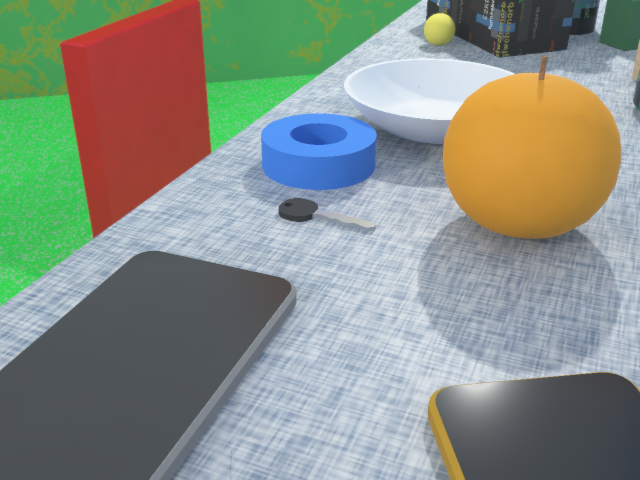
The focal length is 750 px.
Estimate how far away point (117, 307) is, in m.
0.29
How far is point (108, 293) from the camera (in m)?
0.30
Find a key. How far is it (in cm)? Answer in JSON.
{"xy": [312, 211], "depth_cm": 36.9}
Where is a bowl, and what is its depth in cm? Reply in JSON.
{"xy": [417, 94], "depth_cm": 50.4}
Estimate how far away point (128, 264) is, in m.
0.32
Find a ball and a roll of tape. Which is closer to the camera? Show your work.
Ball: pixel (439, 29), depth ≈ 62.1 cm
Roll of tape: pixel (318, 160), depth ≈ 38.8 cm
Depths: 38.8 < 62.1
Answer: roll of tape
